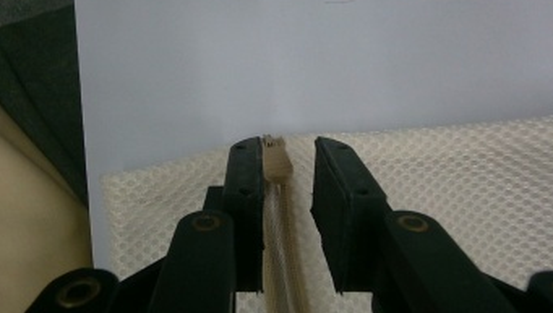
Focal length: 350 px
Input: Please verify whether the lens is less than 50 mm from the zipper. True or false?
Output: false
